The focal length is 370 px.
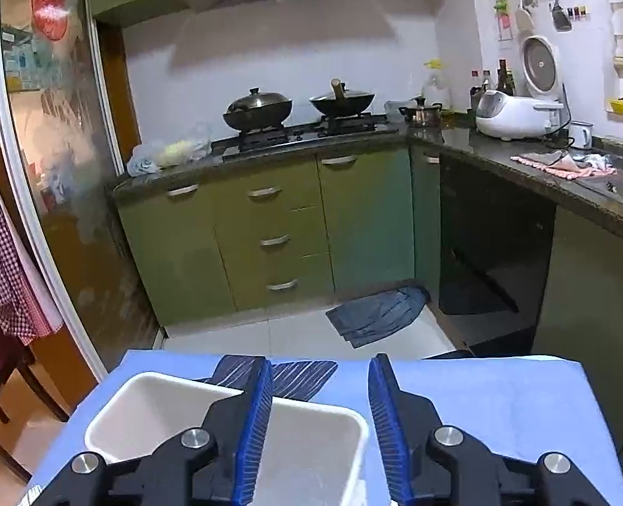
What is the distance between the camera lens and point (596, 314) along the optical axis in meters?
0.59

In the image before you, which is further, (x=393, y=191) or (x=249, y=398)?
(x=393, y=191)

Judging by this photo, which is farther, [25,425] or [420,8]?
[420,8]

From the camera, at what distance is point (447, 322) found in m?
1.47

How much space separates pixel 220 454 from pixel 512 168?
942mm

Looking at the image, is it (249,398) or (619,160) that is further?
(619,160)

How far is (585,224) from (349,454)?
712mm

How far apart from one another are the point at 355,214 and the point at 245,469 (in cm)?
156.1

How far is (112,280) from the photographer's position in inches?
52.68

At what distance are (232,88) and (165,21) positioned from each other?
0.57 meters

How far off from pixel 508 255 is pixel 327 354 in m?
0.87

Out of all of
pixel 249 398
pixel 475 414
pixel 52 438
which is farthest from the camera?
pixel 52 438

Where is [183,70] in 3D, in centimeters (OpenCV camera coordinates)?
(-68.5, -98.9, 172.9)

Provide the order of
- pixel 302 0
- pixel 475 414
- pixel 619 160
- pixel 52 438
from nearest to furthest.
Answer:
1. pixel 475 414
2. pixel 619 160
3. pixel 52 438
4. pixel 302 0

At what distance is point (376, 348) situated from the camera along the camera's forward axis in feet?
4.95

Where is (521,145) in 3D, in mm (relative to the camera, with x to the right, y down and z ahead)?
(712, -381, 1076)

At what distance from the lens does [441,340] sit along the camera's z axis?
4.858 feet

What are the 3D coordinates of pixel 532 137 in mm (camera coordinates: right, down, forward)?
(793, -434, 1117)

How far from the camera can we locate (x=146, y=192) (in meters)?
1.43

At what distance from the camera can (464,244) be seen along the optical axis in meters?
1.20

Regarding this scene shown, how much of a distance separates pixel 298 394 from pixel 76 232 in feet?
3.73

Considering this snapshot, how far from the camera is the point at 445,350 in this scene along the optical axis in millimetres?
1420

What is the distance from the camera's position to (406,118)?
5.465 feet
